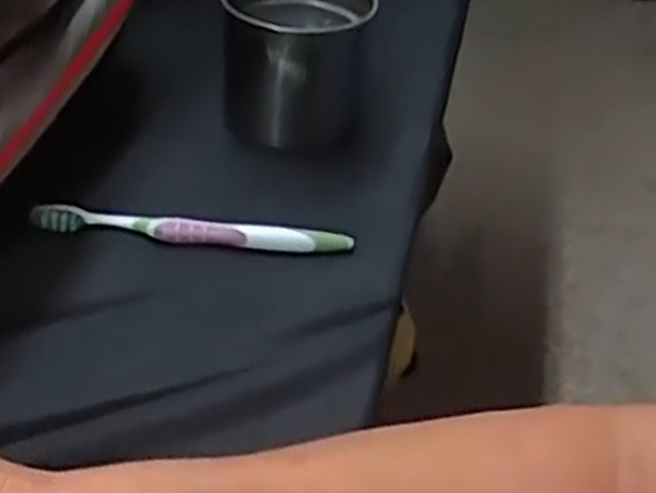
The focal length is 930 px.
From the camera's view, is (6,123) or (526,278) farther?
(526,278)

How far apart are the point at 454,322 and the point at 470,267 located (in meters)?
0.098

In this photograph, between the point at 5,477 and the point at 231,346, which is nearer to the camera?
the point at 5,477

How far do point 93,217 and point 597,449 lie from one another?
320 millimetres

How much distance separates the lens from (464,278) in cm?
162.2

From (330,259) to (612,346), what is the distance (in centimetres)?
119.2

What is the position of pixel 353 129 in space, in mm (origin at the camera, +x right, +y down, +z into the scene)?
(18, -83, 655)

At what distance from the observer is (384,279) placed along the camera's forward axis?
1.765 ft

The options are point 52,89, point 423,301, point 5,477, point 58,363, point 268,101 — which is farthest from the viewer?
point 423,301

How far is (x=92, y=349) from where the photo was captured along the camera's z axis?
1.560ft

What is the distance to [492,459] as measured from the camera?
1.101 feet

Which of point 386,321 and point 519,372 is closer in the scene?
point 386,321

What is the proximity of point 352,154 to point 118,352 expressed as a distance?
24.8cm

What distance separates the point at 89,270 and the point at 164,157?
14.8cm

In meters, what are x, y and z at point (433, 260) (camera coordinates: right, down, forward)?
(0.178, 0.023, 1.590)

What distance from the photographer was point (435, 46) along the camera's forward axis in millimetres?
1061

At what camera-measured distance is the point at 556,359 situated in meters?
1.591

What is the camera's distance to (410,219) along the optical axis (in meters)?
0.586

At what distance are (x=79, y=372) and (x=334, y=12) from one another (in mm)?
318

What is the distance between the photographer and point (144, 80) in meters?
0.668

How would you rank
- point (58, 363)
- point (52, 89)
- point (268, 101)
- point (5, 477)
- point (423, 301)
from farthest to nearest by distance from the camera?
point (423, 301)
point (268, 101)
point (52, 89)
point (58, 363)
point (5, 477)

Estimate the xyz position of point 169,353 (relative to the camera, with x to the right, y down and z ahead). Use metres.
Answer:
(-0.081, 0.054, 0.473)

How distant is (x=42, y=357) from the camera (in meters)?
0.471
